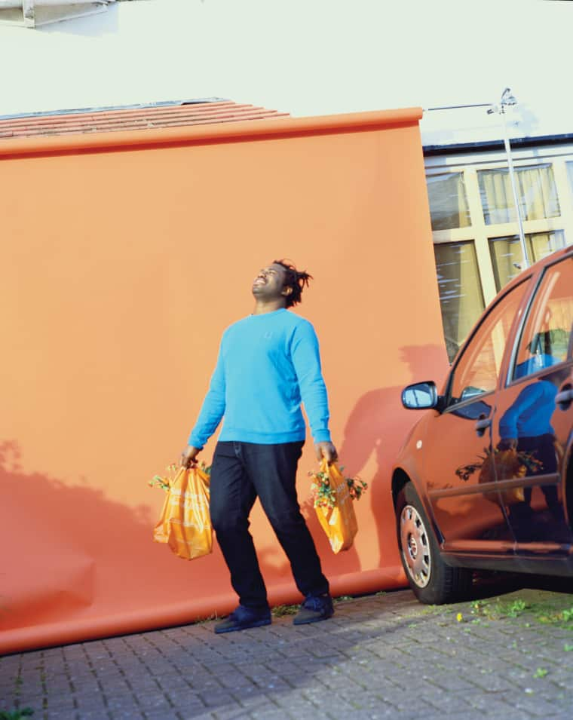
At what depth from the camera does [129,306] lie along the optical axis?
7.25m

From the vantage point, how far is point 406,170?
25.5ft

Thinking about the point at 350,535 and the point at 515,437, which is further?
the point at 350,535

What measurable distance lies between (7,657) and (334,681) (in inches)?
116

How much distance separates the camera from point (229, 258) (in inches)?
294

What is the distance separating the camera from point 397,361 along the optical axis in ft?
24.2

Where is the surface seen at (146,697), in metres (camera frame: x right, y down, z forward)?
(-0.58, 1.41, 4.27)

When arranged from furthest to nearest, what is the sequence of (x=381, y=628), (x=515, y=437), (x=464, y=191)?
(x=464, y=191) → (x=381, y=628) → (x=515, y=437)

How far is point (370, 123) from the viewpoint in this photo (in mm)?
7770

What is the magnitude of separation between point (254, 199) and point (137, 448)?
2056 millimetres

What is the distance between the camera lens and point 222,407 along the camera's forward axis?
20.2ft

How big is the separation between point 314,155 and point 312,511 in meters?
2.67

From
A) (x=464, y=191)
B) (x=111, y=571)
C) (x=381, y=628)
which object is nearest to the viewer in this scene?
(x=381, y=628)

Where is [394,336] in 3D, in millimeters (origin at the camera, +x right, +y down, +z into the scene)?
(786, -170, 7430)

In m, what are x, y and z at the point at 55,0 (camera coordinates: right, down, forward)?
(-2.20, -3.42, 9.73)

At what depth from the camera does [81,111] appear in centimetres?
937

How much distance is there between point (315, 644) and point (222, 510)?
1089mm

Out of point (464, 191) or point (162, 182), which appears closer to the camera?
point (162, 182)

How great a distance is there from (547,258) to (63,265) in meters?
3.80

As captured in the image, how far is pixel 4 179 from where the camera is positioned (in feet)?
24.1

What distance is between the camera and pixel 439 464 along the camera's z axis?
17.8 feet

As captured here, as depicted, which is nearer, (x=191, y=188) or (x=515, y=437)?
(x=515, y=437)

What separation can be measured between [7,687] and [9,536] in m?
1.76
